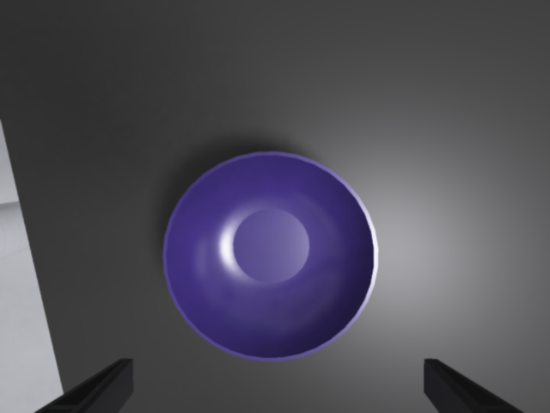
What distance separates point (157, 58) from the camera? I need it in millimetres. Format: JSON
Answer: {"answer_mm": 323}
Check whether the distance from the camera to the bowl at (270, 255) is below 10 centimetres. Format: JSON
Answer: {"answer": false}
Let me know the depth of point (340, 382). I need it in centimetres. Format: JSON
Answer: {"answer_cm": 36.4}
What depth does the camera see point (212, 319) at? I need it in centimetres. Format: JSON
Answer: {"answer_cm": 31.7}
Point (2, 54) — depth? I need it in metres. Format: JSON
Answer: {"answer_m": 0.323}
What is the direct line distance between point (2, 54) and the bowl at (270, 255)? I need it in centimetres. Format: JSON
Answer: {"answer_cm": 31.7}
